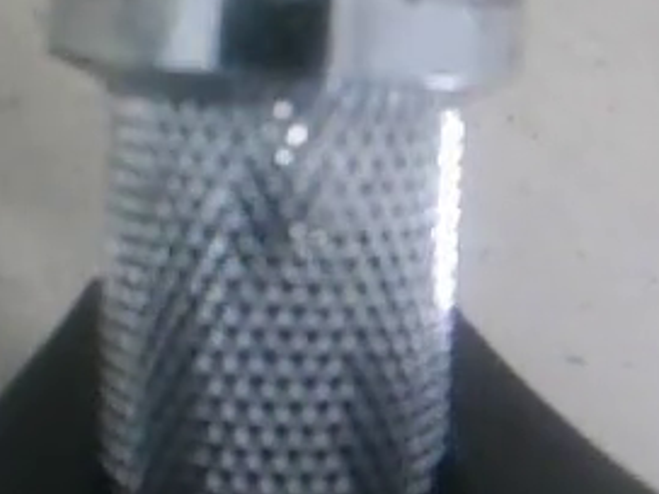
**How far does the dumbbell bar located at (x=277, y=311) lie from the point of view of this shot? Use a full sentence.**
The depth of the dumbbell bar located at (x=277, y=311) is 82 millimetres.

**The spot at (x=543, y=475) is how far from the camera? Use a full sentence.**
In camera coordinates, the spot at (x=543, y=475) has a depth of 84 millimetres.

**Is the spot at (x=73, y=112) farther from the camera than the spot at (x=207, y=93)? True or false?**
true

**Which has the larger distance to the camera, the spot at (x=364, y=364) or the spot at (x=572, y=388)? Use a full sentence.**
Of the spot at (x=364, y=364) and the spot at (x=572, y=388), the more distant from the viewpoint is the spot at (x=572, y=388).

